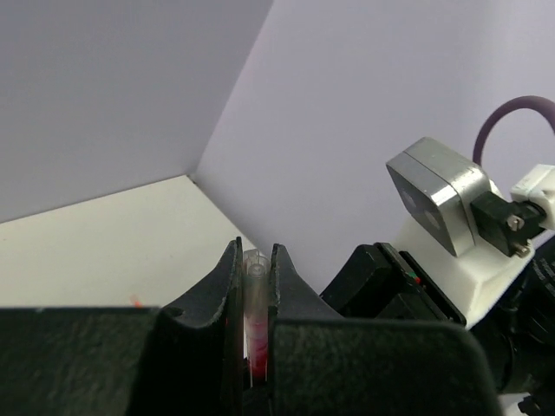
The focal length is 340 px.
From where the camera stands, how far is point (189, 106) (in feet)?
2.499

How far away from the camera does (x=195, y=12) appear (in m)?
0.595

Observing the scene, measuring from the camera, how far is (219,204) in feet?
3.167

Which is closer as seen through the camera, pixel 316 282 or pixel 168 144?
pixel 168 144

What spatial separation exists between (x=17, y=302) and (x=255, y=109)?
59.9 cm

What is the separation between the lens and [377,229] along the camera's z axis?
73.5 centimetres

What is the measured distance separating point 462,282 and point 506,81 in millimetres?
549

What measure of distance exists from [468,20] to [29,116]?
70.9 cm

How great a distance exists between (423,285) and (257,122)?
719 mm

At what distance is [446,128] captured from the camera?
61.0 cm

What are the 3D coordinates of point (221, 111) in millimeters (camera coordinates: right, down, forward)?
(-140, -252, 865)

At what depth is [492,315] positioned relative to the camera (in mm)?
192

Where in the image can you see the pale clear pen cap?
(255, 290)

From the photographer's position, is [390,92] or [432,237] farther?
[390,92]

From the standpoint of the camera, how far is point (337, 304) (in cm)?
17.3

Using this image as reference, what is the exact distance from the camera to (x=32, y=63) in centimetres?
46.0

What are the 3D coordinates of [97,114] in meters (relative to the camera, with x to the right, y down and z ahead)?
(-0.316, -0.169, 0.596)

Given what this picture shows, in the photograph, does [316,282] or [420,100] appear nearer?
[420,100]
